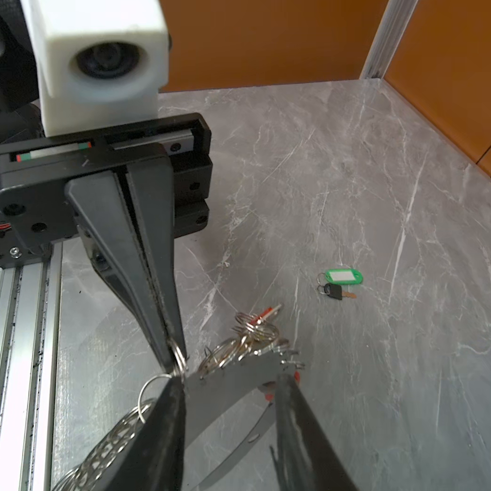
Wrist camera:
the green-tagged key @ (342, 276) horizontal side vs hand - right
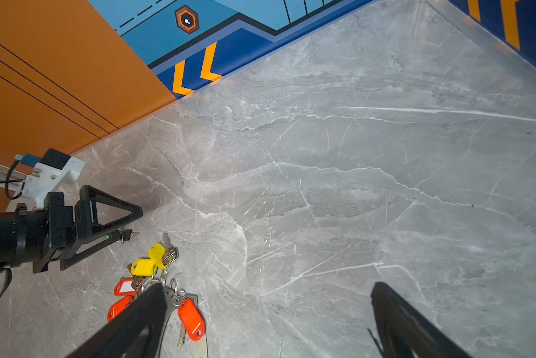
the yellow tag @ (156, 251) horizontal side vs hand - left
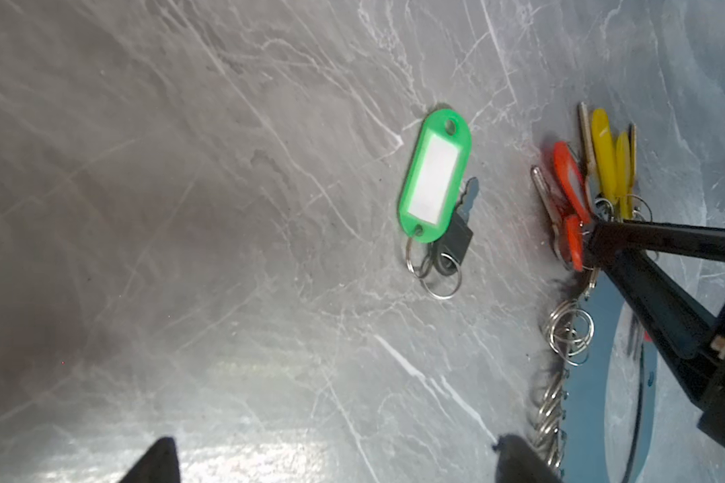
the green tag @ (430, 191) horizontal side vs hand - right
